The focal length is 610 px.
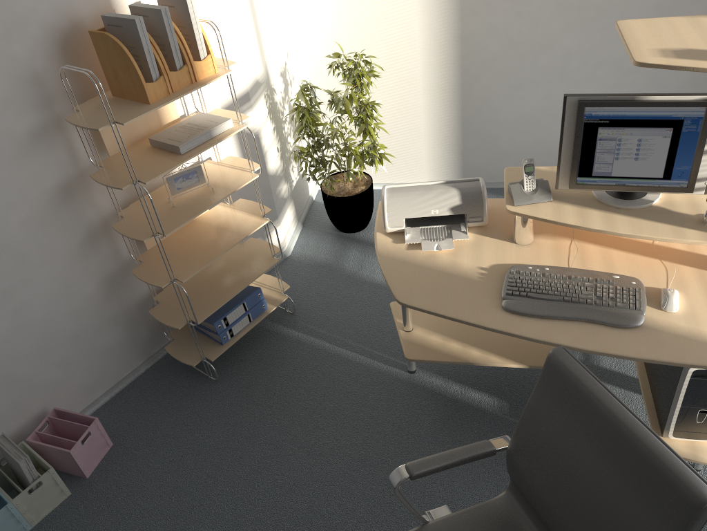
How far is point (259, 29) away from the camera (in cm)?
333

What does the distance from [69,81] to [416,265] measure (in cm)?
156

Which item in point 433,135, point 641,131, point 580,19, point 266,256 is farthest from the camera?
point 433,135

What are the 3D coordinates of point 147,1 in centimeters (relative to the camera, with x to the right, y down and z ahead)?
(-88, -112, 260)

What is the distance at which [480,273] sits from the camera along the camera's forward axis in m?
2.32

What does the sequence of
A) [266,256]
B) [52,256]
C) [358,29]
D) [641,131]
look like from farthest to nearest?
[358,29] > [266,256] > [52,256] > [641,131]

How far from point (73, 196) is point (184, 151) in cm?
53

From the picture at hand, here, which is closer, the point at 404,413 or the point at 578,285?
the point at 578,285

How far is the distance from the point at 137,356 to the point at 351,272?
1269 mm

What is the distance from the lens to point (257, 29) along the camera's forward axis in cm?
331

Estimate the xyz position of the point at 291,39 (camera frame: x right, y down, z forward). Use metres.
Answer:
(-0.38, -1.41, 3.80)

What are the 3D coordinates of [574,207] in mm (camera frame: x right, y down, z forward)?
(839, -221, 2320)

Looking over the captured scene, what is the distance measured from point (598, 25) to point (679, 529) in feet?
9.73

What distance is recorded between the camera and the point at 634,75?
11.7 feet

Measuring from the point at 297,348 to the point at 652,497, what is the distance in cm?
208

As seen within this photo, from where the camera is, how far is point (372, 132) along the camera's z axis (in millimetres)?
3561

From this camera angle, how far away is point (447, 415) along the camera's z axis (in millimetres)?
2718

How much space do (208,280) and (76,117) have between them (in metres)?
1.04

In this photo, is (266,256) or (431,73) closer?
(266,256)

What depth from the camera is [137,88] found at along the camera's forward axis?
7.66 feet

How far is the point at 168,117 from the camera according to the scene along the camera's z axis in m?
2.78

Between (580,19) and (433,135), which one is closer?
(580,19)

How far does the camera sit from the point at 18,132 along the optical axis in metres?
2.35
